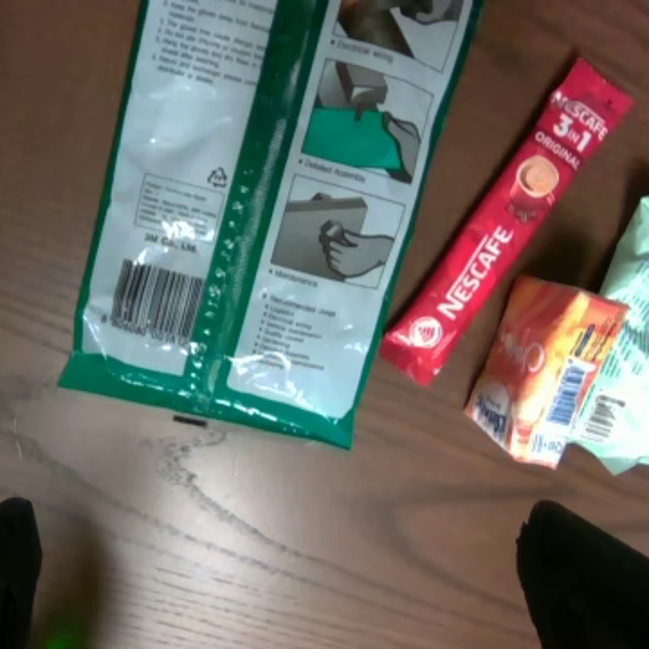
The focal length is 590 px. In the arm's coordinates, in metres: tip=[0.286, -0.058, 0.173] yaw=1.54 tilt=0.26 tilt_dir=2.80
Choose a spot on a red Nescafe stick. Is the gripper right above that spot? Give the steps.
Red Nescafe stick: pixel (588, 105)
Where the gripper would land: (242, 322)
Gap right in the image ~ 0.150 m
Gap up in the image ~ 0.095 m
Image right, in the arm's axes = (cos(yaw), sin(yaw)) = (cos(1.54), sin(1.54)) = (0.031, 1.000)
Image up, in the arm's axes = (-sin(yaw), cos(yaw)) = (-1.000, 0.031)
Move = gap right * image right + gap up * image up = 0.150 * (0.031, 1.000) + 0.095 * (-1.000, 0.031) = (-0.090, 0.153) m
New position = tip + move = (0.286, -0.058) + (-0.090, 0.153) = (0.196, 0.095) m
Length of the move = sqrt((-0.090)**2 + 0.153**2) = 0.178 m
Lined up (within 0.02 m)? 0.178 >= 0.02, so no
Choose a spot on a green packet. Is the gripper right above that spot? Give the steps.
Green packet: pixel (289, 96)
Where the gripper would land: (242, 322)
Gap right in the image ~ 0.019 m
Gap up in the image ~ 0.094 m
Image right, in the arm's axes = (cos(yaw), sin(yaw)) = (cos(1.54), sin(1.54)) = (0.031, 1.000)
Image up, in the arm's axes = (-sin(yaw), cos(yaw)) = (-1.000, 0.031)
Move = gap right * image right + gap up * image up = 0.019 * (0.031, 1.000) + 0.094 * (-1.000, 0.031) = (-0.093, 0.022) m
New position = tip + move = (0.286, -0.058) + (-0.093, 0.022) = (0.193, -0.036) m
Length of the move = sqrt((-0.093)**2 + 0.022**2) = 0.096 m
Lined up (within 0.02 m)? 0.096 >= 0.02, so no
